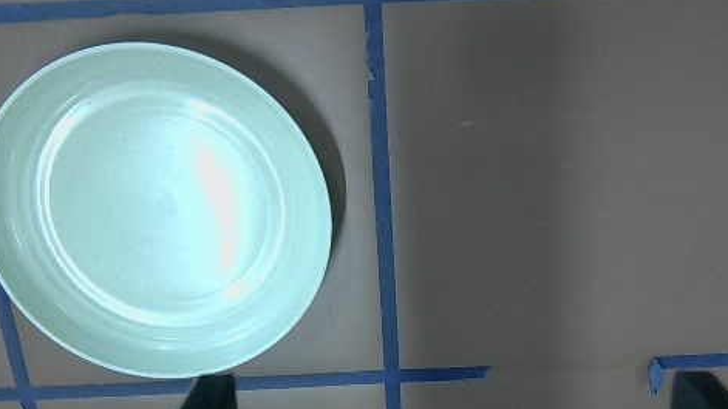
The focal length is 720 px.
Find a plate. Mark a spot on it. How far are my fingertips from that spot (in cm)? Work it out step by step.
Where the fingertips would meet: pixel (451, 390), depth ≈ 15.9 cm
Plate: pixel (156, 224), depth ≈ 42.1 cm
Forward = object depth - fingertip depth = 42.1 - 15.9 = 26.2 cm
Right of the fingertips ≈ -15.3 cm
Down from the fingertips ≈ -3.3 cm
Distance = √(forward² + right² + down²) = √(26.2² + (-15.3)² + (-3.3)²) = 30.5 cm
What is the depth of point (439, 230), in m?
0.431
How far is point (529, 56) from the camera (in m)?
0.398
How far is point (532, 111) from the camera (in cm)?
40.8
